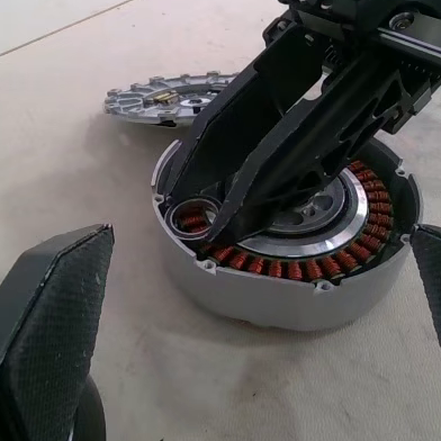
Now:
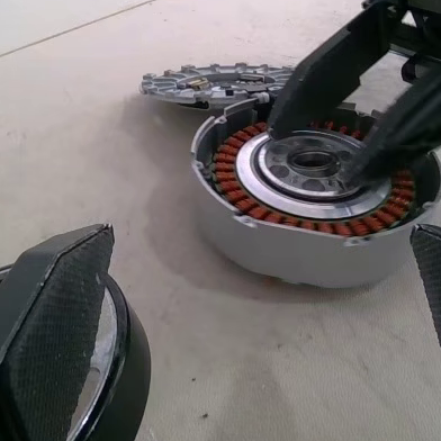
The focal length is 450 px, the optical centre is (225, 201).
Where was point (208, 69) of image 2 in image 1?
[178, 80]
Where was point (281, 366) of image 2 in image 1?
[256, 419]
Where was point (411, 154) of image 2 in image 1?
moved
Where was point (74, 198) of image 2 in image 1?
[34, 233]
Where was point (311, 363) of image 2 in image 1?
[288, 414]
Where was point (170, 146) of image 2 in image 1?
[137, 168]
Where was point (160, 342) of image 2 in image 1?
[125, 397]
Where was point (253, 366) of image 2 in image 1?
[226, 420]
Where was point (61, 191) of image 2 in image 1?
[20, 225]
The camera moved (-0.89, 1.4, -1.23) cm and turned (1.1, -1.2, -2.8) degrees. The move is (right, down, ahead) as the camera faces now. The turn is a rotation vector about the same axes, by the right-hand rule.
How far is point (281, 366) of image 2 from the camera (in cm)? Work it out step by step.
In image 1: (256, 419)
Lens distortion: small
Without the rotation = (256, 419) rotated by (-1.1, 1.2, 2.8) degrees = (255, 432)
Disparity in y = 432 - 366 = 66 px
Pixels from centre = 432 - 201 = 231 px
Depth = (focal length × move down - pixels from centre × move ahead) / disparity = (450 × 1.4 - 231 × (-1.23)) / 66 = (630 - (-284.13)) / 66 = 914.13 / 66 = 13.9 cm
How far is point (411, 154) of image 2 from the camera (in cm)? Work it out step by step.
In image 1: it moved, so can't triangulate
Depth ≈ 15.5 cm
